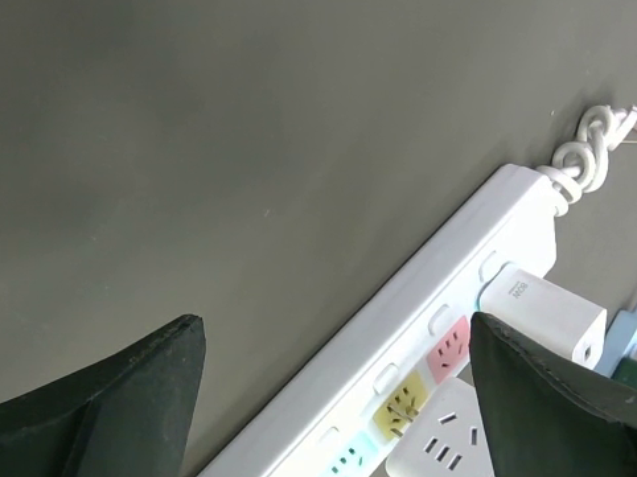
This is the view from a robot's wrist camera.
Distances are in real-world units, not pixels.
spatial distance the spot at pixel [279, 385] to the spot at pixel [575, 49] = 25.8cm.
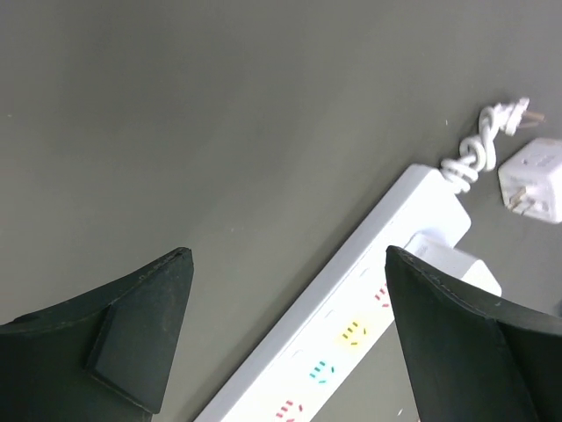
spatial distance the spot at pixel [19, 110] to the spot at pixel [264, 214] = 15.6cm.
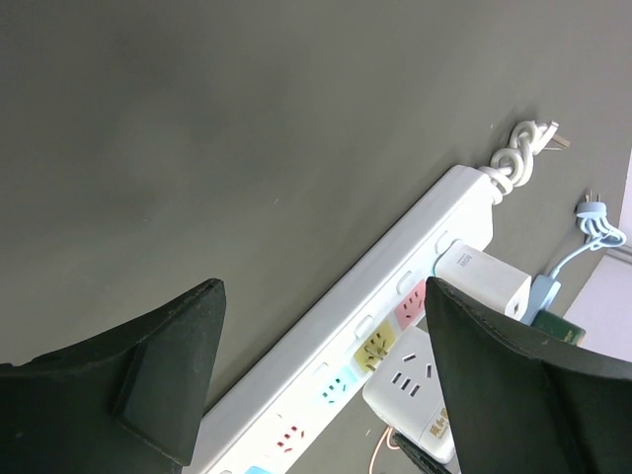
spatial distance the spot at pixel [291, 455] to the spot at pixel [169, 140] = 22.1cm.
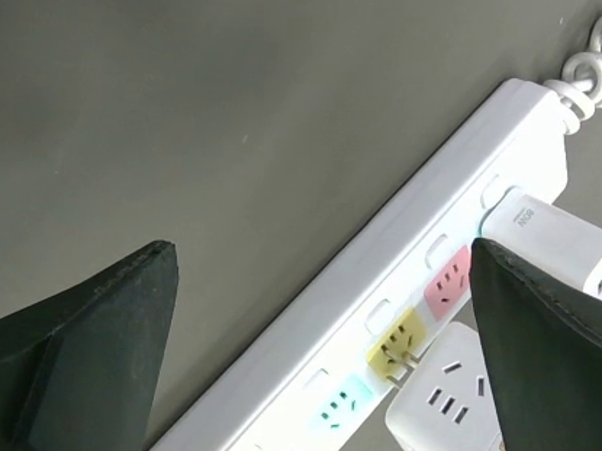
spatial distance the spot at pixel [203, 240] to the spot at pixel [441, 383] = 11.8cm.
